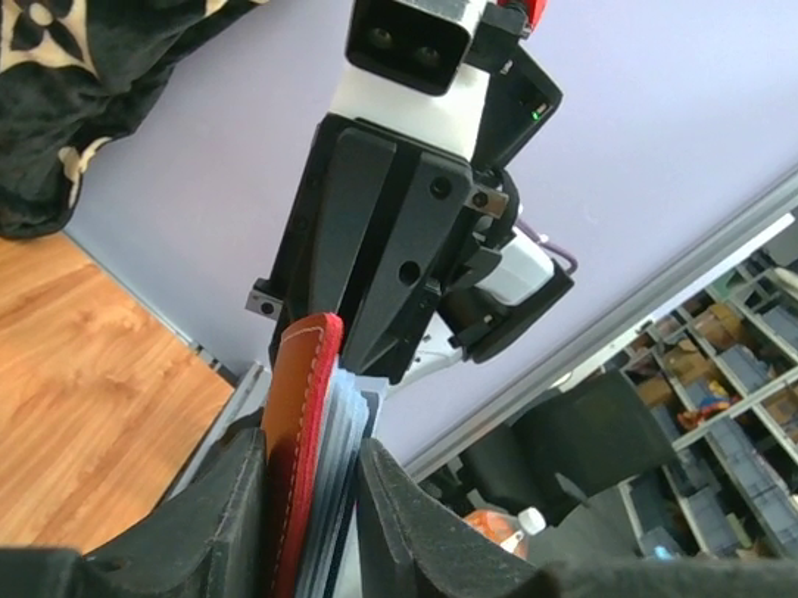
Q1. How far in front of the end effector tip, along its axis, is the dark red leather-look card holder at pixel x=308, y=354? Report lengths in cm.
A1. It's 0.8 cm.

